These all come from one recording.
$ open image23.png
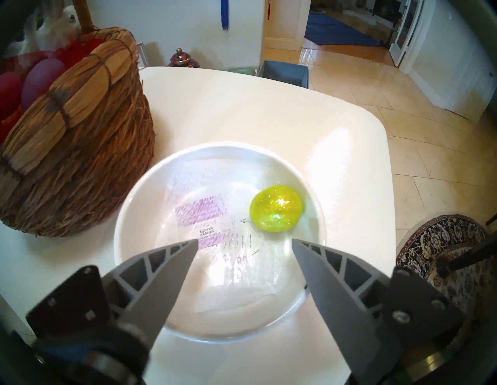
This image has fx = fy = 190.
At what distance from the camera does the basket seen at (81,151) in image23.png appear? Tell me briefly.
Looks like 4.4 inches.
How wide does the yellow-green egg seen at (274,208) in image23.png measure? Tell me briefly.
Approximately 1.6 inches.
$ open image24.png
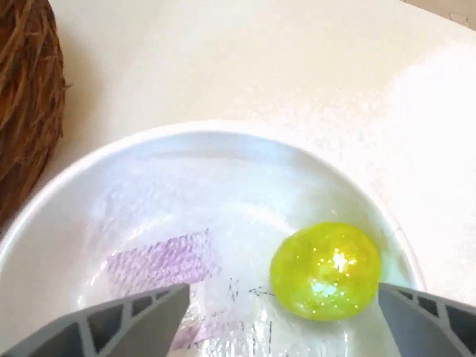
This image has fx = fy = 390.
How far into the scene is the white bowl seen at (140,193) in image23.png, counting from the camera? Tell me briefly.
The depth is 5.3 inches.
